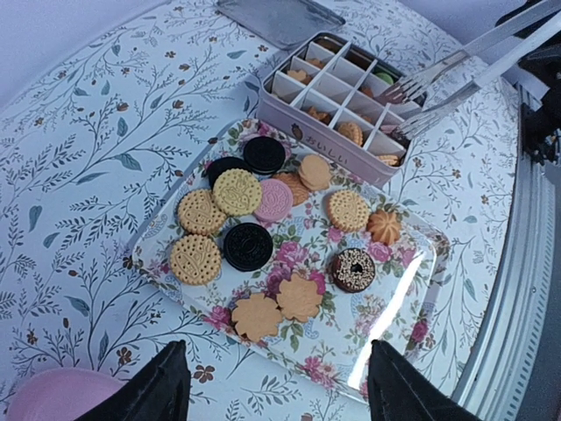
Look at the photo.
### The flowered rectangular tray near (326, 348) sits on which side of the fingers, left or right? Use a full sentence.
Measured against the claw, the flowered rectangular tray near (326, 348) lies right.

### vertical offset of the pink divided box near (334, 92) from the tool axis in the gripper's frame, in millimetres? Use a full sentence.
The up/down move of the end effector in its own frame that lines it up with the pink divided box near (334, 92) is 65 millimetres up.

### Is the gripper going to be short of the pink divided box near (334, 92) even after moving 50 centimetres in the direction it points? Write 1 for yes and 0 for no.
0

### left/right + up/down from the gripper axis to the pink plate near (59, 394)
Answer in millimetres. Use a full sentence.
To center the pink plate near (59, 394) on the tool axis, the gripper moves 200 millimetres to the left and 146 millimetres down.

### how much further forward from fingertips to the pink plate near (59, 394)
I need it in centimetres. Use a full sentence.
Along where the gripper points, the separation between its tips and the pink plate near (59, 394) is 3.0 centimetres.

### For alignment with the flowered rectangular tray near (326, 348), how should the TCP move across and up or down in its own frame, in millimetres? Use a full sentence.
In the tool frame, pointing the fingers straight at the flowered rectangular tray near (326, 348) calls for a shift of 45 millimetres to the right and 145 millimetres down.

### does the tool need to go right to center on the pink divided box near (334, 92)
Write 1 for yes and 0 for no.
1

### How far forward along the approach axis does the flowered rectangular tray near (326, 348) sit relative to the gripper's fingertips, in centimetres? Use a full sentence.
The forward distance from the fingertips along the tool axis to the flowered rectangular tray near (326, 348) is 11.4 centimetres.

